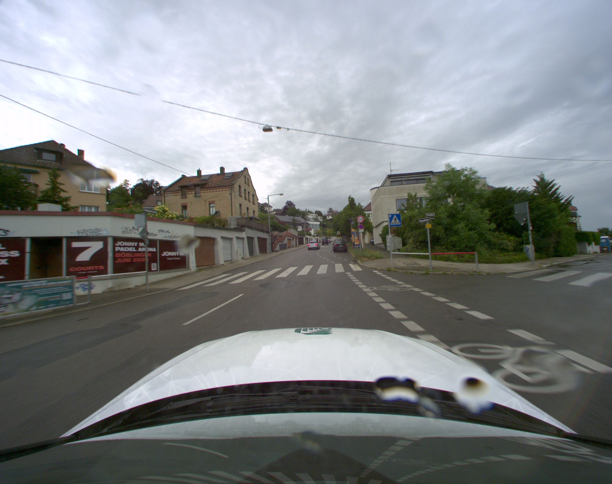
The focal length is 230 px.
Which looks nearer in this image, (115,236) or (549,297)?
(549,297)

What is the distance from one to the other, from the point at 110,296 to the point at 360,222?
1648 cm

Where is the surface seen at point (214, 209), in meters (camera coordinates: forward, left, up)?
(35.50, 14.87, 4.72)

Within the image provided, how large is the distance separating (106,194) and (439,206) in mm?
34209

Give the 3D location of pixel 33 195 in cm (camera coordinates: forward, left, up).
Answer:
(1480, 1792, 285)

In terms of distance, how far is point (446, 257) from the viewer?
48.4 feet

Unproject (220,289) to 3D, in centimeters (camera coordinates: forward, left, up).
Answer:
(901, 355, -191)

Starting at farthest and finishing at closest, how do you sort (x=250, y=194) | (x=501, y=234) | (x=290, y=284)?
1. (x=250, y=194)
2. (x=501, y=234)
3. (x=290, y=284)

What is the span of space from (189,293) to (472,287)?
9.91 metres

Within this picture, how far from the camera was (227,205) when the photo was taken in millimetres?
34895

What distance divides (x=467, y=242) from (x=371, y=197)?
2259 centimetres

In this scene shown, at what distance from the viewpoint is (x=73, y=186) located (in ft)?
80.4

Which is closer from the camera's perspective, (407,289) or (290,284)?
(407,289)

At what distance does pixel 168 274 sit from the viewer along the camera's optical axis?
13549mm

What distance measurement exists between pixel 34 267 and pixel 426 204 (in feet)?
79.0

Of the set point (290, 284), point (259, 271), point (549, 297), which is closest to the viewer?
point (549, 297)

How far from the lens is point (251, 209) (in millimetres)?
41360

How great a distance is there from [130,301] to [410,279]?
1047 centimetres

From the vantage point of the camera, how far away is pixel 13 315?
20.1 feet

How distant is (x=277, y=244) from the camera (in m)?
38.6

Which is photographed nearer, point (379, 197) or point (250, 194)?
point (379, 197)

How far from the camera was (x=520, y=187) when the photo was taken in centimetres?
1922

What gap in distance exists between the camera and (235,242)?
916 inches
